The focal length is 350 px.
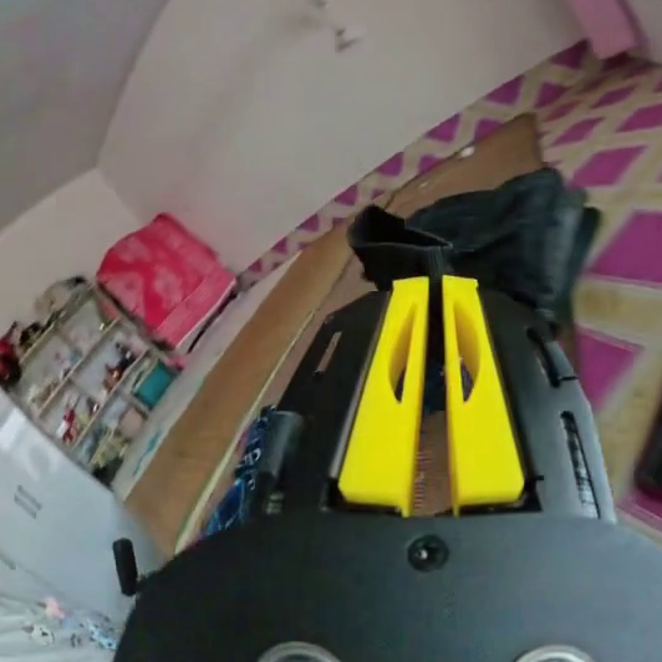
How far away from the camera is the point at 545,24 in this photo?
117.8 centimetres

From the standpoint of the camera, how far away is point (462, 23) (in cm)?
138.8

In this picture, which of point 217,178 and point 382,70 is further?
point 217,178

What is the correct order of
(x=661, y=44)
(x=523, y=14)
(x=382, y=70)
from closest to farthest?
1. (x=661, y=44)
2. (x=523, y=14)
3. (x=382, y=70)

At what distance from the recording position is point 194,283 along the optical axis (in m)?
3.385

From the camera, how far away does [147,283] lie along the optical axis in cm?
321.6

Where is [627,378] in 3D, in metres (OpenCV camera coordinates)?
(0.383, 0.079, 0.353)

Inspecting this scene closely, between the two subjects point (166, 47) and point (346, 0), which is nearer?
point (346, 0)

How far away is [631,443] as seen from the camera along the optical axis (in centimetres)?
30.0

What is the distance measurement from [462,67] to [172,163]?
2.642m

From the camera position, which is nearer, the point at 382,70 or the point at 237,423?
the point at 237,423

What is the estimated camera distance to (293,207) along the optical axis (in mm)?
2775

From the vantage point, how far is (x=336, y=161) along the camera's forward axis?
234.6cm

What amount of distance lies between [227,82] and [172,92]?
0.621 m

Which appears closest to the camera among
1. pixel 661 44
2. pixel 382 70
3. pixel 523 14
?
pixel 661 44

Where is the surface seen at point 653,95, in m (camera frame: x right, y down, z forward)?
(1.080, -0.828, 0.683)

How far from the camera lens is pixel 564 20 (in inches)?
43.79

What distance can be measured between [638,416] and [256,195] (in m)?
2.999

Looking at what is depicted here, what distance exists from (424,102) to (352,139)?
0.567 metres

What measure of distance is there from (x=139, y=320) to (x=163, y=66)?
2.156 metres

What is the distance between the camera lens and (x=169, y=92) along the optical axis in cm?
247.7

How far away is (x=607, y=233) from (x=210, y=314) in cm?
332.7

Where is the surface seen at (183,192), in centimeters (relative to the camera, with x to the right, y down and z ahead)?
(-147.6, -124.4, 317.4)
